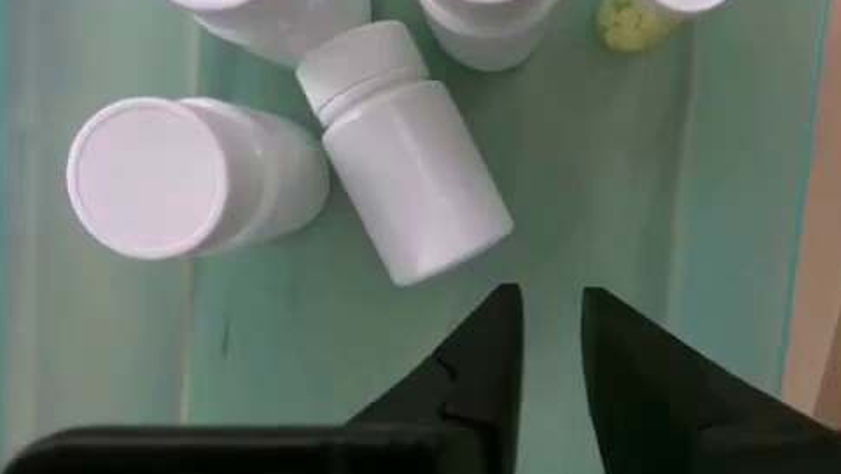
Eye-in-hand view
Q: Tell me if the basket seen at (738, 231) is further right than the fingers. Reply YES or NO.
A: YES.
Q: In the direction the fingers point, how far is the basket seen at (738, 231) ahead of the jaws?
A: 9.1 cm ahead.
